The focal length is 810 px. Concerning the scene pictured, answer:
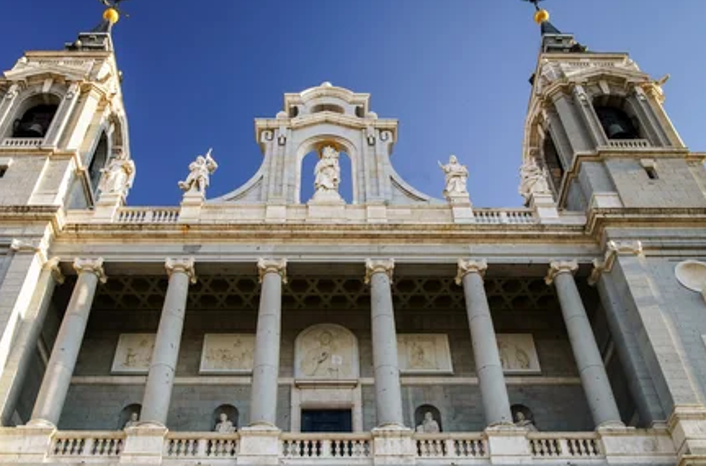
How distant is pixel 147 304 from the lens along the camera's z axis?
84.5 feet

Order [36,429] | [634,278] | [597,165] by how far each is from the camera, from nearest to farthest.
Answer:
1. [36,429]
2. [634,278]
3. [597,165]

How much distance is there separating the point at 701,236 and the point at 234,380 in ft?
47.2

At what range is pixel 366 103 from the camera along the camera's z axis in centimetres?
3024

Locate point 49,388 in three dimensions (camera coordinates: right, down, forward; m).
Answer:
(-7.60, 3.89, 19.92)

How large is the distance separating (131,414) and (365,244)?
8.44 meters

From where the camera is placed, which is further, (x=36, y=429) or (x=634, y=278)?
(x=634, y=278)

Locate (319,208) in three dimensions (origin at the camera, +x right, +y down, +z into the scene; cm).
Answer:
(-106, -77, 2552)

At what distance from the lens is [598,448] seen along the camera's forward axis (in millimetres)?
19193

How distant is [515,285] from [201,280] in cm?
978

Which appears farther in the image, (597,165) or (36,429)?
(597,165)

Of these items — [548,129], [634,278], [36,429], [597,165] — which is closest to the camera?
[36,429]

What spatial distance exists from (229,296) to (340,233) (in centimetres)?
438

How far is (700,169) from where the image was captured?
2727 cm

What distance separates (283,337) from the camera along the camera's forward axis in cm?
2509

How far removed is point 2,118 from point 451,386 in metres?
18.0

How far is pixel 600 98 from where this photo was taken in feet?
103

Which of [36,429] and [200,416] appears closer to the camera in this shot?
[36,429]

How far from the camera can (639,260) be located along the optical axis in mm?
23154

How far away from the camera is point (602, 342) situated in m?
24.8

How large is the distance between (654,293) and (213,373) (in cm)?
1277

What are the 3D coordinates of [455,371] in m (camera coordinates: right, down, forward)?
(3.09, 4.21, 24.47)

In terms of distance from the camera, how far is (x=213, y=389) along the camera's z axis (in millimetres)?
23780
